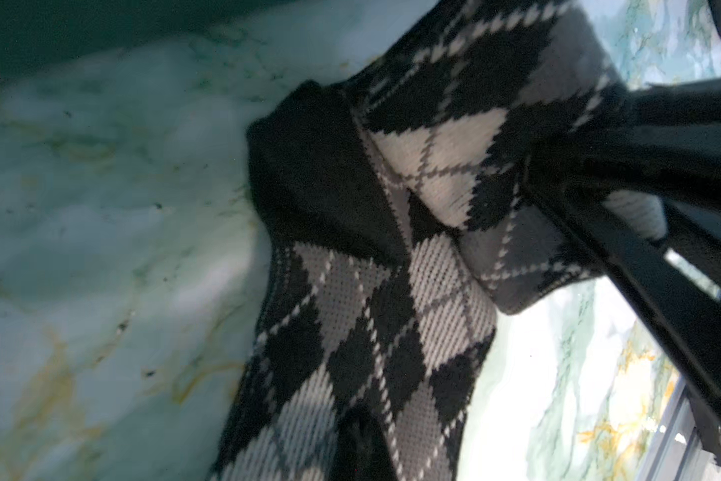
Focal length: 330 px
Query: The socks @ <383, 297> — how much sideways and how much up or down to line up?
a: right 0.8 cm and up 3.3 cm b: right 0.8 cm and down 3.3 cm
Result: a
